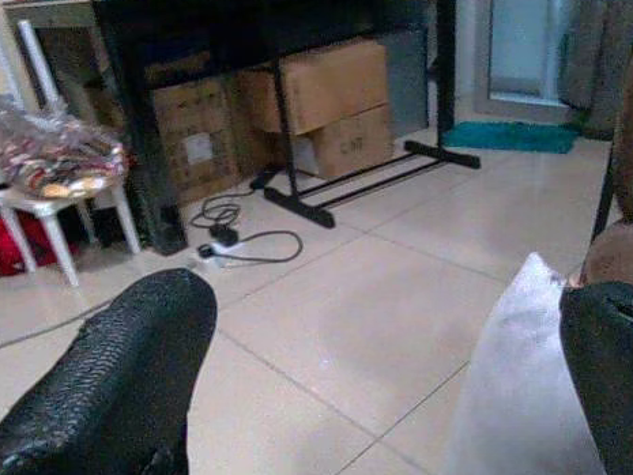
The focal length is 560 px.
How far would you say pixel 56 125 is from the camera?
1.384 m

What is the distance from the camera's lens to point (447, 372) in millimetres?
1057

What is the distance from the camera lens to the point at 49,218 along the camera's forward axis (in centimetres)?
143.7

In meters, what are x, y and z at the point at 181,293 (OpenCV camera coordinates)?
(-0.020, 0.008, 0.083)

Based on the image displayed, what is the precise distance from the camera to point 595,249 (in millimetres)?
704

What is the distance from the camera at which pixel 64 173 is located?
4.709 ft

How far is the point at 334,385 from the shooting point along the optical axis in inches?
41.96

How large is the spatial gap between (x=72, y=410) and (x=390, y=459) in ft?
3.008

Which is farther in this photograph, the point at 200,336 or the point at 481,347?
the point at 481,347

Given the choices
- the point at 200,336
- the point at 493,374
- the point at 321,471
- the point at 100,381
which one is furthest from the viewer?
the point at 321,471

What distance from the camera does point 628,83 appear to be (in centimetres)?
69.3

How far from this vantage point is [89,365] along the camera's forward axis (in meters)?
0.067

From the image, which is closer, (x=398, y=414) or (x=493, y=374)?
(x=493, y=374)

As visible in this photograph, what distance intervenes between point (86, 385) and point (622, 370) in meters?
0.071

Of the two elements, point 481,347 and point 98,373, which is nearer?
point 98,373

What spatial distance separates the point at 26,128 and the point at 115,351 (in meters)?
1.487

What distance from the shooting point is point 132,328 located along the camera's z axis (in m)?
0.073

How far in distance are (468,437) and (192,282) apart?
61.8 centimetres

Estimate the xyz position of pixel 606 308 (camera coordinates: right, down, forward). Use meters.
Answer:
(0.044, 0.011, 0.081)

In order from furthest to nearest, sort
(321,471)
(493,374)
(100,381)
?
(321,471) > (493,374) > (100,381)

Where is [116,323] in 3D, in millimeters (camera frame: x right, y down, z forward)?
(-26, 11, 74)

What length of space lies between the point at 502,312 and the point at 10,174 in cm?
128.6
